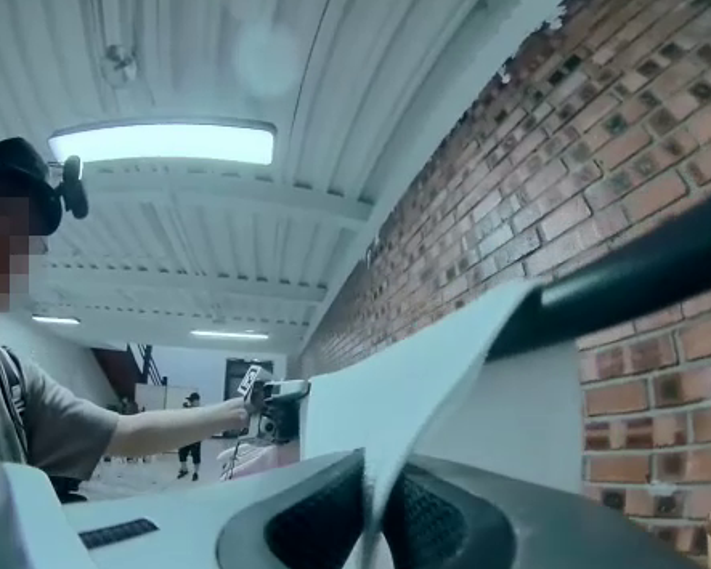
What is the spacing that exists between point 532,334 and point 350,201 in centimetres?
185.3

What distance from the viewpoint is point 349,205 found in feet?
5.917

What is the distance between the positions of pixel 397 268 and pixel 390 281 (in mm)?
82

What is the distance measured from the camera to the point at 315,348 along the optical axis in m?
2.986

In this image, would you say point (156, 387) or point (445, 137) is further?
point (156, 387)

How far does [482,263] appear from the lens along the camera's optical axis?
0.634 m

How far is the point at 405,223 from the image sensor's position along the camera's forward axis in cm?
112.8

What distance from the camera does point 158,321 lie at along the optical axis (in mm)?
3584

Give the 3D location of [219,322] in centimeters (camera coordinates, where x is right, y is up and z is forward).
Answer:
(-234.8, -59.0, 384.5)

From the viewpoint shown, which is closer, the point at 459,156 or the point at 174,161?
the point at 459,156

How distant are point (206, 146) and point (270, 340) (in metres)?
3.755

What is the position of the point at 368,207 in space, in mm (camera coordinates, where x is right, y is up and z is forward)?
(94, 592, 1857)

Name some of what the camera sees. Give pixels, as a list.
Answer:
- rail (703, 246)
- white sheet (414, 396)

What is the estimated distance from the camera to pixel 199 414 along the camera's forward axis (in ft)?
1.272

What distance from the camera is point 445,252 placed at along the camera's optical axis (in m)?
0.805

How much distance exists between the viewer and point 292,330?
13.910 feet

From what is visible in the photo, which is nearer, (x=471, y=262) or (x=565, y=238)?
(x=565, y=238)

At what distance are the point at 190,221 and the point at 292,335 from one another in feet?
9.169
